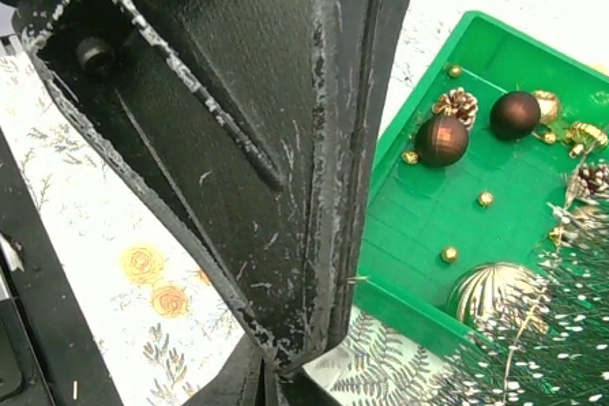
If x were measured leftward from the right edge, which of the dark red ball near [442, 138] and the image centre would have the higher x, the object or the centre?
the centre
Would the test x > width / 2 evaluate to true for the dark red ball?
yes
